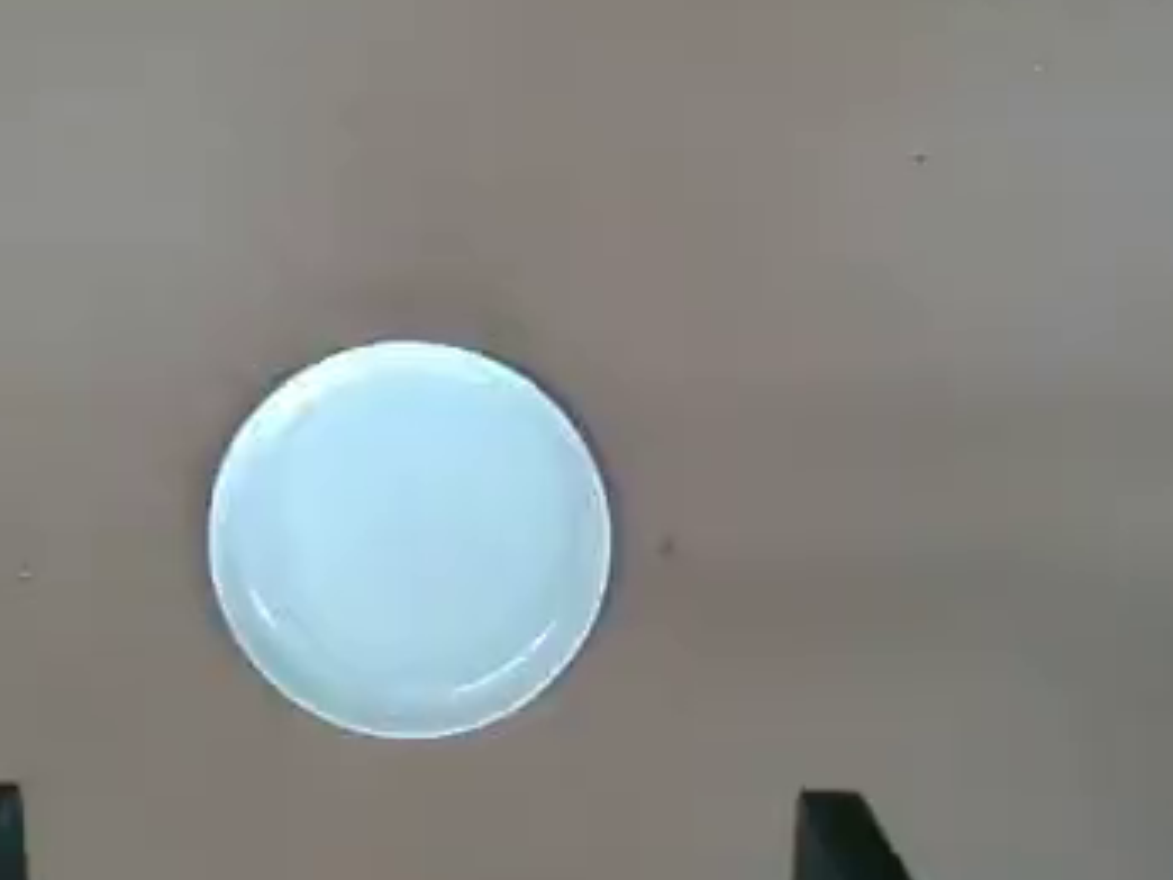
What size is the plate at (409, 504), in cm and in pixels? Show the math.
True span ≈ 18.4 cm
Opposite edges: (210, 539), (608, 539)
Apparent span = 608 − 210 = 398 px
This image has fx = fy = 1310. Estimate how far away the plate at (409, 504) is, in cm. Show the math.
Distance = focal length × true span ÷ apparent span = 1310 × 18.4 ÷ 398 = 60.6 cm
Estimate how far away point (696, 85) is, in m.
0.604
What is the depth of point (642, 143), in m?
0.606
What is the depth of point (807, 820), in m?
0.140
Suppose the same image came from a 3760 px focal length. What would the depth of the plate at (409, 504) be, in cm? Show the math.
Distance = focal length × true span ÷ apparent span = 3760 × 18.4 ÷ 398 = 173.8 cm
